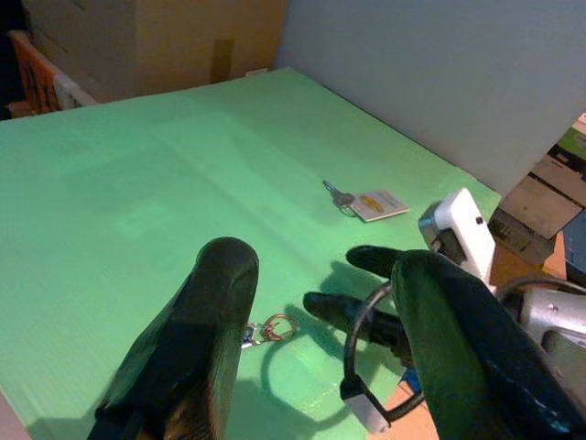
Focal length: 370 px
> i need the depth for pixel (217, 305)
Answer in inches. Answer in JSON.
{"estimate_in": 2.8}
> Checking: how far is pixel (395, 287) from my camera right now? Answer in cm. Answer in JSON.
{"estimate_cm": 10.6}
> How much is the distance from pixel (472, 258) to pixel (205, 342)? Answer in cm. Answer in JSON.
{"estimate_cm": 19.6}
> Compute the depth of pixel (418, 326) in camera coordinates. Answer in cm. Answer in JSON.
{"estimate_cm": 8.9}
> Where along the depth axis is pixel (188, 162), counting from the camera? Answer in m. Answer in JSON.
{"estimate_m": 0.417}
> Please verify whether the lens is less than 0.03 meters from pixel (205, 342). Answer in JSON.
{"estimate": false}
